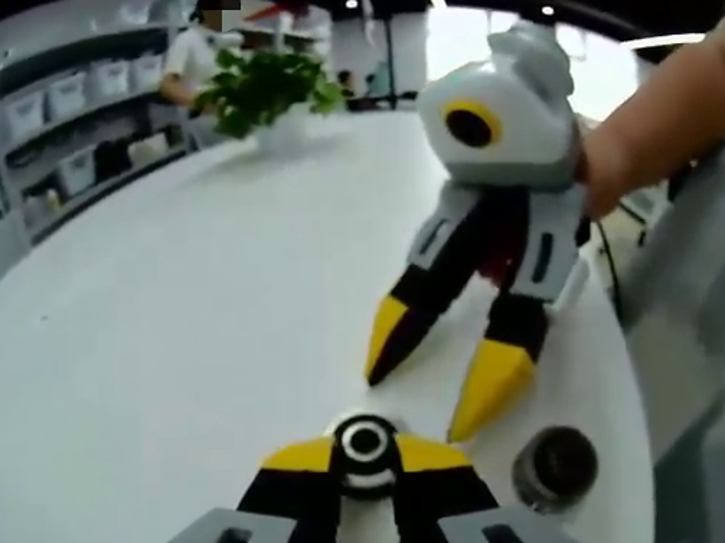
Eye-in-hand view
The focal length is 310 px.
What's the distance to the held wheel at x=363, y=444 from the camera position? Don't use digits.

Twelve centimetres.

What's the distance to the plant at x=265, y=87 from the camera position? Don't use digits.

Fifty-seven centimetres.

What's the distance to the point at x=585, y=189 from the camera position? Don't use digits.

Twelve centimetres.

